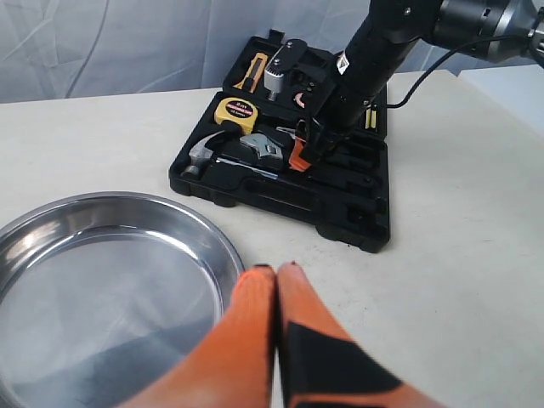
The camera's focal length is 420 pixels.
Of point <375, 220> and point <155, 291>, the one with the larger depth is point <375, 220>.
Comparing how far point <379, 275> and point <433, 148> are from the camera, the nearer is point <379, 275>.
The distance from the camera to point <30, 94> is 68.4cm.
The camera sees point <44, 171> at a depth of 48.3cm.
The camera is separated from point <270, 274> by 10.7cm.
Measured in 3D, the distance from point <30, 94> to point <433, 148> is 66.7cm.
